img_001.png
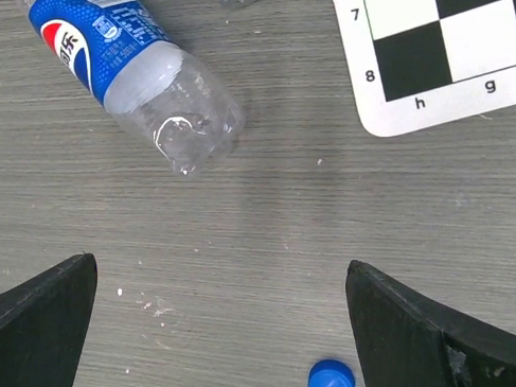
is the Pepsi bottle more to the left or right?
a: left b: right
a
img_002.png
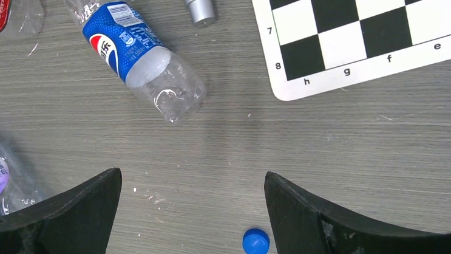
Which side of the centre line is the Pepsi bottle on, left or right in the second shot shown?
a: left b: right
a
